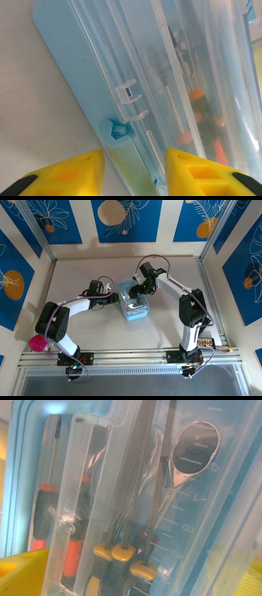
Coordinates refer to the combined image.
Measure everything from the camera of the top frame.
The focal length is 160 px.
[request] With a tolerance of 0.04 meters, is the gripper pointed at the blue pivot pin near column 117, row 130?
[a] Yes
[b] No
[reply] [a]
